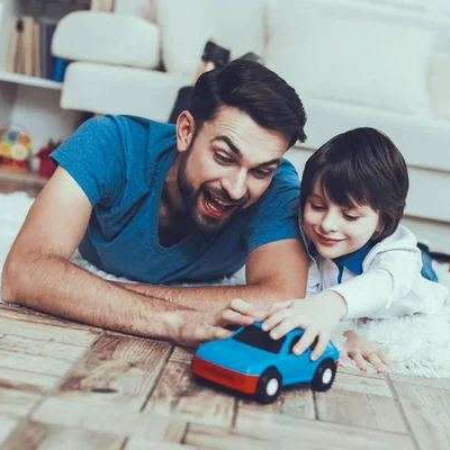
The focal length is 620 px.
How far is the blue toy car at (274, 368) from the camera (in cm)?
94.9
